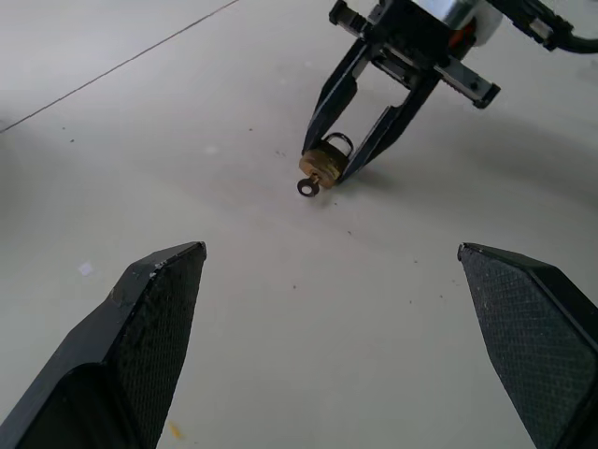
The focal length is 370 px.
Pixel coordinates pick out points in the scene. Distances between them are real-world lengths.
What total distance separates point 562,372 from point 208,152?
21.6 centimetres

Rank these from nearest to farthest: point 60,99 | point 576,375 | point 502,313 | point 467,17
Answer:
point 576,375 < point 502,313 < point 467,17 < point 60,99

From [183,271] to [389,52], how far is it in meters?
0.17

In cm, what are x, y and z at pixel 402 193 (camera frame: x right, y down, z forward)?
(6.5, -2.1, 23.0)

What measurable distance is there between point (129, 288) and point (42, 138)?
0.759ft

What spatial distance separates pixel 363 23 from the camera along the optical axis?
0.675 feet

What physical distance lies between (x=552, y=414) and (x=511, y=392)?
0.057 ft

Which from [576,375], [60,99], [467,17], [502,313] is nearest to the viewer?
[576,375]

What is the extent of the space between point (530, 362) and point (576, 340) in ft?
0.05

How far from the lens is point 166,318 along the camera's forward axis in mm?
73

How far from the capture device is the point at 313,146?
0.22 metres

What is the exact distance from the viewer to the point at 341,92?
0.695 feet

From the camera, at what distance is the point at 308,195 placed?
0.22 meters

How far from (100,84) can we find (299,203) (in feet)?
0.62

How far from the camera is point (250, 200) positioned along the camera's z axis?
8.54 inches

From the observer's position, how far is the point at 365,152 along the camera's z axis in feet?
0.71

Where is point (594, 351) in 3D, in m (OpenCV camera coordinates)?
(0.046, 0.020, 0.057)

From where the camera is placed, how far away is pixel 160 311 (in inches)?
2.79

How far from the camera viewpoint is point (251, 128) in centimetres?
25.1

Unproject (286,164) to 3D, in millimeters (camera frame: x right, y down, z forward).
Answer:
(-8, -40, 235)

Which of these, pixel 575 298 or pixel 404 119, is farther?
pixel 404 119

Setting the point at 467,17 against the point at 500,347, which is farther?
the point at 467,17

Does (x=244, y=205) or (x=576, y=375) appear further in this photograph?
(x=244, y=205)
